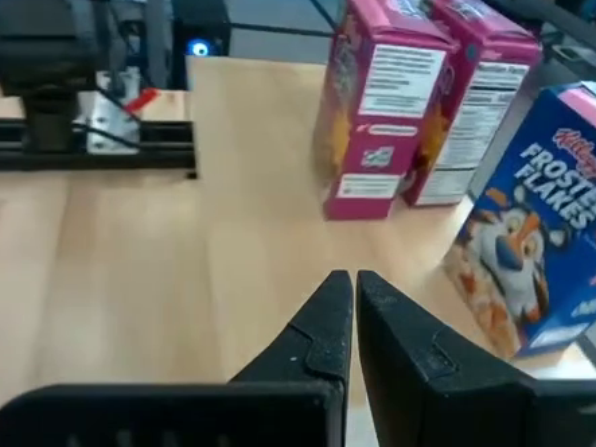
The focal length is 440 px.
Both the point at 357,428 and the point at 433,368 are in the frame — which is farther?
the point at 357,428

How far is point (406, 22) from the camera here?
0.712 ft

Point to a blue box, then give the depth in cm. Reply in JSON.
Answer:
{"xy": [585, 229], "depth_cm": 17.3}

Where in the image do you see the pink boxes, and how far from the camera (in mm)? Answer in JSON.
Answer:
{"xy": [384, 94], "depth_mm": 233}

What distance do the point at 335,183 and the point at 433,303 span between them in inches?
3.64

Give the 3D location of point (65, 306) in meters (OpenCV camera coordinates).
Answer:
(-0.194, 0.069, 0.373)

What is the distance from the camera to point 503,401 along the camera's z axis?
0.123 feet

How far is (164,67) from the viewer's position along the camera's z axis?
151.9 centimetres

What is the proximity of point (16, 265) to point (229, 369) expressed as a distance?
29.3 centimetres

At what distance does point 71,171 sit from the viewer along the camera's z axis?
0.494 m

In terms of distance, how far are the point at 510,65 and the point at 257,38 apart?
117.96 inches

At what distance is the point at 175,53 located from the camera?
5.942 ft

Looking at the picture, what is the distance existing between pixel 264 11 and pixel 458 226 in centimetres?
352.2

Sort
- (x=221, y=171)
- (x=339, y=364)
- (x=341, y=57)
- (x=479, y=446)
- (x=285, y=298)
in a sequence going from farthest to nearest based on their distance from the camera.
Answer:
(x=221, y=171) > (x=341, y=57) > (x=285, y=298) > (x=339, y=364) > (x=479, y=446)

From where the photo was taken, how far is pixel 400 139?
0.255 meters

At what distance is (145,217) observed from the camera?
0.462 metres

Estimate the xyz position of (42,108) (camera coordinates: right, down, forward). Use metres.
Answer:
(-0.257, -0.116, 0.446)

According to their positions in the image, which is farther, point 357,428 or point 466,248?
point 466,248

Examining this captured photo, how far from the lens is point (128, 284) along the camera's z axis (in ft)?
1.307
